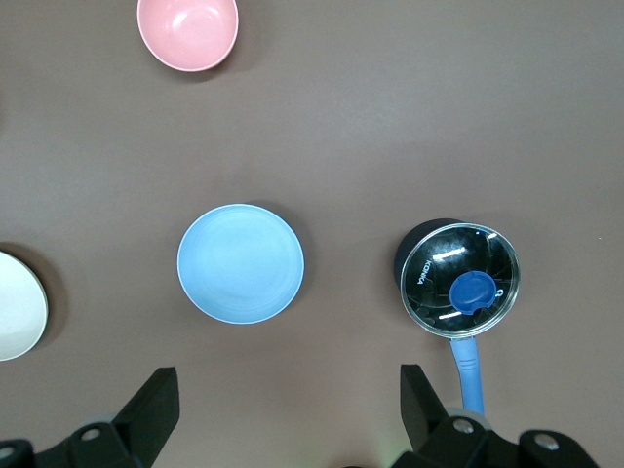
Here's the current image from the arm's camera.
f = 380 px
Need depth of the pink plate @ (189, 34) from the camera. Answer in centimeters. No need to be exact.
54 centimeters.
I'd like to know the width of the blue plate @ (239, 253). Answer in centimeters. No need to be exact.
20 centimeters.
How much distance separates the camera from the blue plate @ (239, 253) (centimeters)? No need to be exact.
61 centimeters.
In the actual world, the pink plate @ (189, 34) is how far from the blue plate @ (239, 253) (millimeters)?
335 millimeters.
